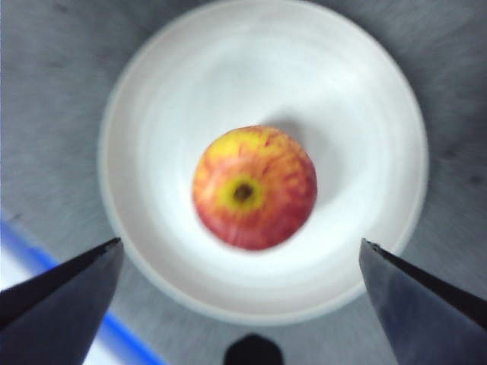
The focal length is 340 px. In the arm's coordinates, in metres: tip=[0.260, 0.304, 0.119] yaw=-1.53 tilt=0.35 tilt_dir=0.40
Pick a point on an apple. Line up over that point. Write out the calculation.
Apple: at (255, 186)
Going straight down, the gripper lands at: (259, 228)
Error right in the picture: about -0.002 m
Error up in the picture: about 0.021 m
Picture right, in the arm's axes = (cos(yaw), sin(yaw)) = (cos(-1.53), sin(-1.53)) = (0.041, -0.999)
Picture up, in the arm's axes = (-sin(yaw), cos(yaw)) = (0.999, 0.041)
Move = error right * picture right + error up * picture up = -0.002 * (0.041, -0.999) + 0.021 * (0.999, 0.041) = (0.021, 0.003) m
Goal = tip + move = (0.260, 0.304) + (0.021, 0.003) = (0.281, 0.307) m
Length of the move = sqrt(0.021^2 + 0.003^2) = 0.021 m
Already lined up (within 0.02 m)? 0.021 >= 0.02, so no
